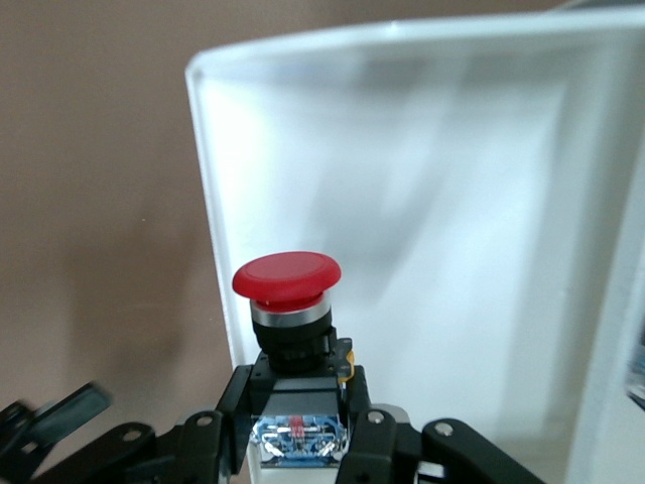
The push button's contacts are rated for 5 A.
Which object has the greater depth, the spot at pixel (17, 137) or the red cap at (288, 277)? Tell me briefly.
That's the spot at pixel (17, 137).
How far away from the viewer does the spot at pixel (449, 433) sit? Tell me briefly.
Its depth is about 0.105m.
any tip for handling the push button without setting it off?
Hold it by the body, don't press the top.
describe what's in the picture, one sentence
A black gripper holds a push button with a red mushroom-shaped top and a clear lower housing, in front of a white tray on a brown surface.
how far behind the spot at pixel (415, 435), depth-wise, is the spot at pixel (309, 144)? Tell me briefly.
I'd say 0.172m.
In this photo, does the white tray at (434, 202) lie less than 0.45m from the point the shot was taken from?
Yep.
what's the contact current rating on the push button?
The push button's contacts are rated for 5 A.
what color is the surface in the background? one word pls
Brown
